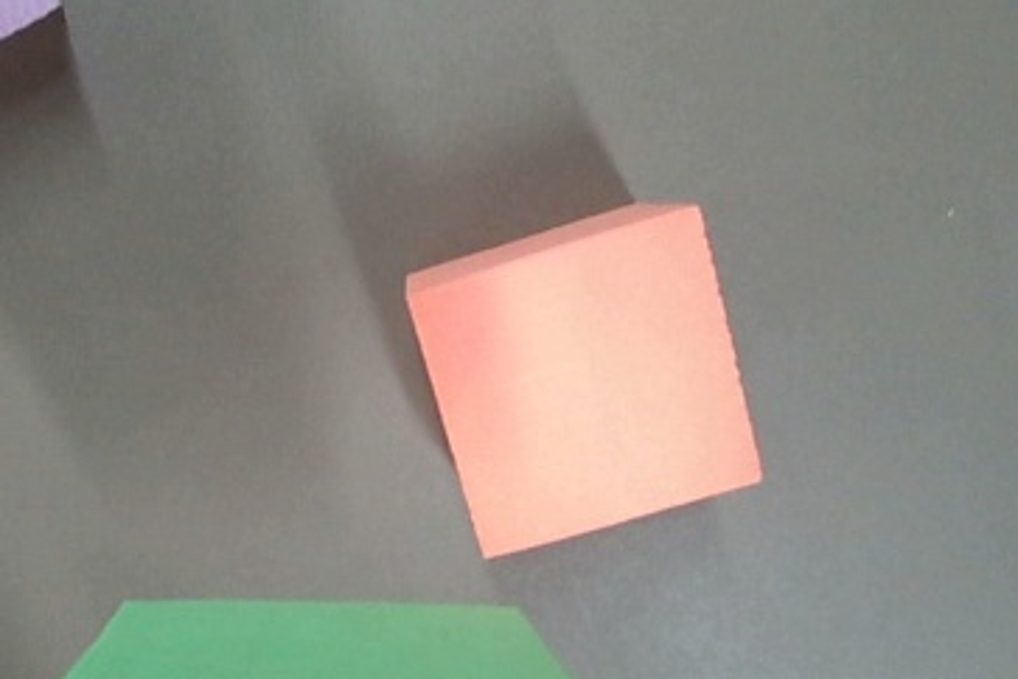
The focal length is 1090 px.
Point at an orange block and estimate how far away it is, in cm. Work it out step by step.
Location: (579, 349)
Edge pixels: (440, 417), (729, 334)
Apparent span = √((729 − 440)² + (417 − 334)²) = 301 px
Actual span ≈ 6.1 cm
Depth = focal length × actual span / apparent span = 1090 × 6.1 / 301 = 22.1 cm
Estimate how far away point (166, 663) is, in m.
0.127
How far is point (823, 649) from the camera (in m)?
0.298
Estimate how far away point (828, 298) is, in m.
0.280
